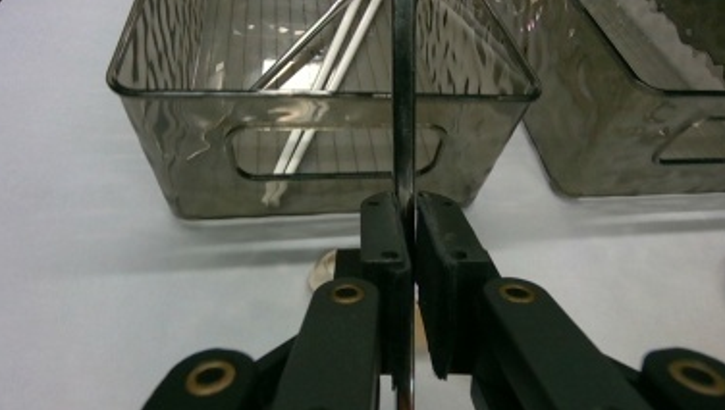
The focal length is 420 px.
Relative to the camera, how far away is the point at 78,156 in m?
0.211

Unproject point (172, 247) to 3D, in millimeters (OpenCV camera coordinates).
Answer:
(-84, 19, 187)

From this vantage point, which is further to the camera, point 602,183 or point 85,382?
point 602,183

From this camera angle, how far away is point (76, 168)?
0.207 m

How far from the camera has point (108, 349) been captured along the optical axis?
0.523 feet

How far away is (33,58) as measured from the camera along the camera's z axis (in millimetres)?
252

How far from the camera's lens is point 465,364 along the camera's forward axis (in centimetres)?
7.7

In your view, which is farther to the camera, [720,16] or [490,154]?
[720,16]

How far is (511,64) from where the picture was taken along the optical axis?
175mm

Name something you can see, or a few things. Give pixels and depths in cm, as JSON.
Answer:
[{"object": "thin metal chopstick", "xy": [403, 83], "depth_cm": 9.6}]

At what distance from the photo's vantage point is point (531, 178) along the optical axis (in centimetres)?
23.5

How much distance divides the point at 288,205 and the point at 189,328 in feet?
0.212

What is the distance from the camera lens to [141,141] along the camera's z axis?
0.498ft

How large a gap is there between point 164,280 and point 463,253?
0.146 metres

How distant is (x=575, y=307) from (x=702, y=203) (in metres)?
0.120

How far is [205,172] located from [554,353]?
14.6cm

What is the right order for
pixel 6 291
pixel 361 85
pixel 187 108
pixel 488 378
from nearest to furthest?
1. pixel 488 378
2. pixel 187 108
3. pixel 6 291
4. pixel 361 85

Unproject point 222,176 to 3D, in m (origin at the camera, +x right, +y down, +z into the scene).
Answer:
(-0.056, -0.012, 0.170)
